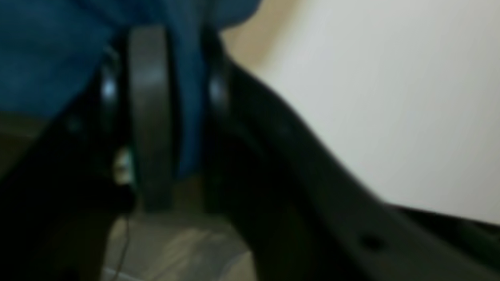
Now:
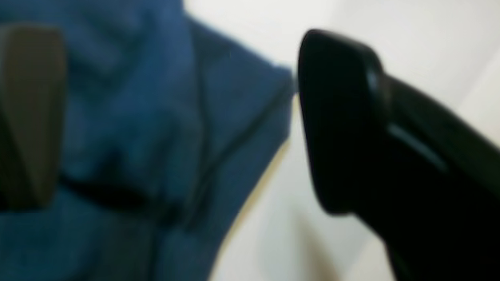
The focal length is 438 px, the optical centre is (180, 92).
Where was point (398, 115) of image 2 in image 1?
on the gripper
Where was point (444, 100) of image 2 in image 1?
out of view
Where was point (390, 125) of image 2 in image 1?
on the gripper
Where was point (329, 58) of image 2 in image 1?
on the gripper
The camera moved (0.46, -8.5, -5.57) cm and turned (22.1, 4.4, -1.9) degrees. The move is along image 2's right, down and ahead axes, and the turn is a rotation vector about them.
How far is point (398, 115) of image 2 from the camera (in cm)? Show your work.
Same point in image 1: it moves with the camera, so can't triangulate
Depth ≈ 7.4 cm
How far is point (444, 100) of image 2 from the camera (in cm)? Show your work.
Same point in image 1: out of view, so can't triangulate
Depth ≈ 24.7 cm
